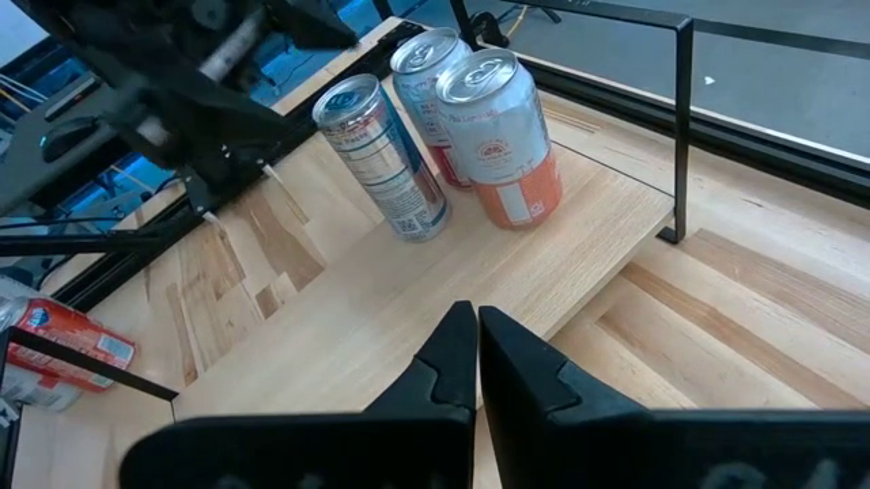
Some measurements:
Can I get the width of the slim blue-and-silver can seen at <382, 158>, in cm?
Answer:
The slim blue-and-silver can seen at <382, 158> has a width of 5.0cm.
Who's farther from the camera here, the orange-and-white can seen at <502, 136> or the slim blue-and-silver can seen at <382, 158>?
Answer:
Of the orange-and-white can seen at <502, 136> and the slim blue-and-silver can seen at <382, 158>, the more remote from the camera is the slim blue-and-silver can.
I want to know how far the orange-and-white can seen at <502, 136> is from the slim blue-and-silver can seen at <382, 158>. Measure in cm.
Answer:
Straight-line distance, the orange-and-white can seen at <502, 136> to the slim blue-and-silver can seen at <382, 158>: 9.4cm.
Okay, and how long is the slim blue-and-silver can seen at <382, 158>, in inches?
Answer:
Along its longest axis, the slim blue-and-silver can seen at <382, 158> measures 5.6in.
